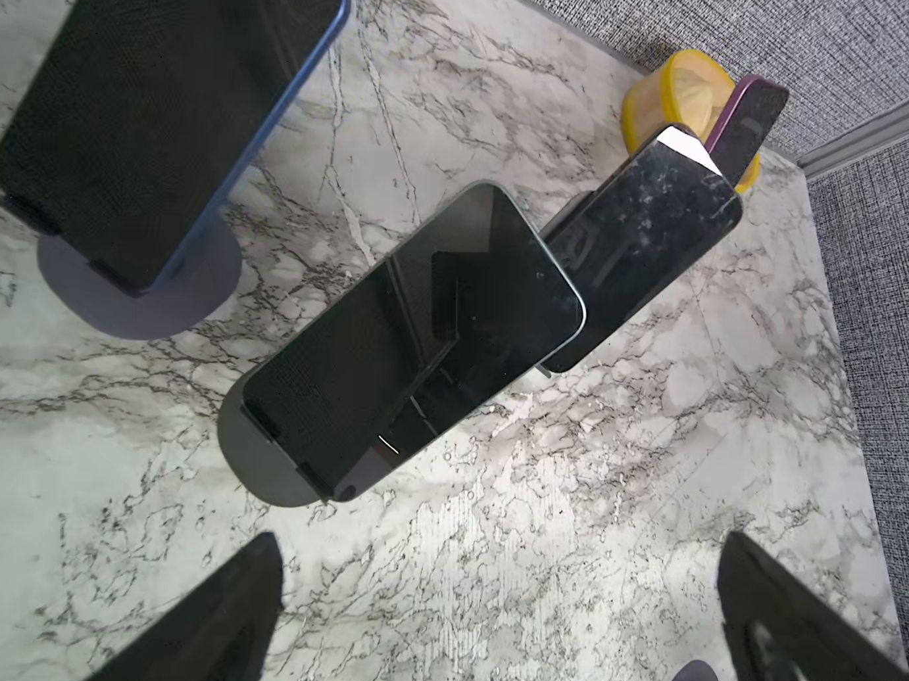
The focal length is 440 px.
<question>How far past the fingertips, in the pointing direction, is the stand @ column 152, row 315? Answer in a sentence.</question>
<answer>The remaining forward travel before the fingers are even with the stand @ column 152, row 315 is 0.142 m.</answer>
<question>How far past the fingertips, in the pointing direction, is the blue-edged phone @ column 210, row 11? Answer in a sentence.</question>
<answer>The remaining forward travel before the fingers are even with the blue-edged phone @ column 210, row 11 is 0.115 m.</answer>
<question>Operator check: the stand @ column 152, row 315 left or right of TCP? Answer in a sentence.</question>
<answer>Relative to the gripper, the stand @ column 152, row 315 is on the left.</answer>
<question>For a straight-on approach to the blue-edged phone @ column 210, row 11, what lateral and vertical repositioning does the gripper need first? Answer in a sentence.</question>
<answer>Pointing the fingers straight at the blue-edged phone @ column 210, row 11 calls for a shift of 0.097 m to the left and 0.103 m up.</answer>
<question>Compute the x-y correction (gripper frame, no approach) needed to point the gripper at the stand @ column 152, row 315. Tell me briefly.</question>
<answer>It's 0.179 m to the left and 0.023 m down.</answer>
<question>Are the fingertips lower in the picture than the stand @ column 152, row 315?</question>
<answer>Yes.</answer>
